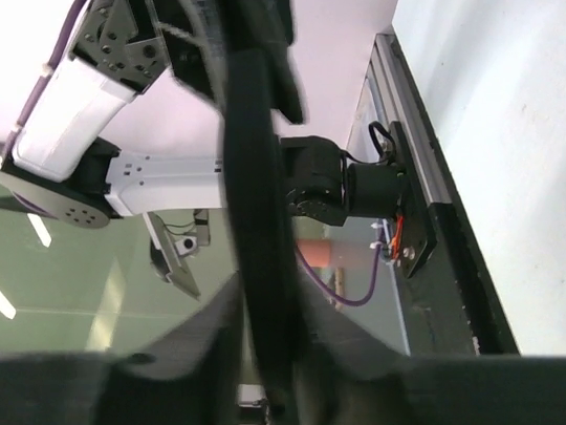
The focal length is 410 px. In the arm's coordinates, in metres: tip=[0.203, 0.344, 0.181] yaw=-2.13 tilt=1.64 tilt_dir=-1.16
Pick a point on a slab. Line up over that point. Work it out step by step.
Slab: pixel (256, 239)
Spot straight below the gripper: right of the image
Error right in the image: about 0.030 m, after correcting for the viewing angle (in raw pixels, the point is left of the landing spot)
Error up in the image: about -0.051 m
Image right, in the arm's axes = (cos(yaw), sin(yaw)) = (cos(-2.13), sin(-2.13)) = (-0.531, -0.848)
Image up, in the arm's axes = (-sin(yaw), cos(yaw)) = (0.848, -0.531)
Move = error right * image right + error up * image up = 0.030 * (-0.531, -0.848) + (-0.051) * (0.848, -0.531) = (-0.059, 0.002) m
New position = tip + move = (0.203, 0.344) + (-0.059, 0.002) = (0.144, 0.346) m
Length of the move = sqrt((-0.059)^2 + 0.002^2) = 0.059 m
Lined up before the move (within 0.02 m)? 0.059 >= 0.02, so no
